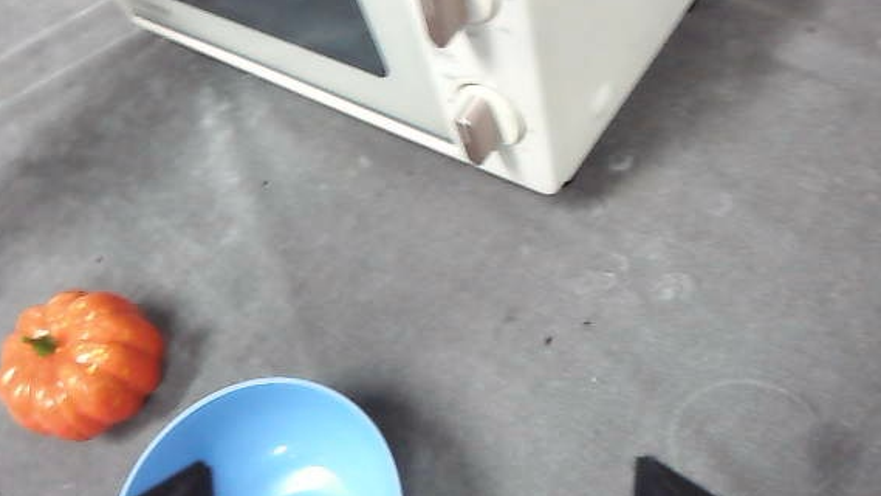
Suppose the pumpkin gets flicked horizontally so it leaves the picture as soon as possible. Does it go right or left?
left
If arms enter from the left and right edges of the photo and the nearer arm always does the grasp, should the right arm take the pumpkin?
no
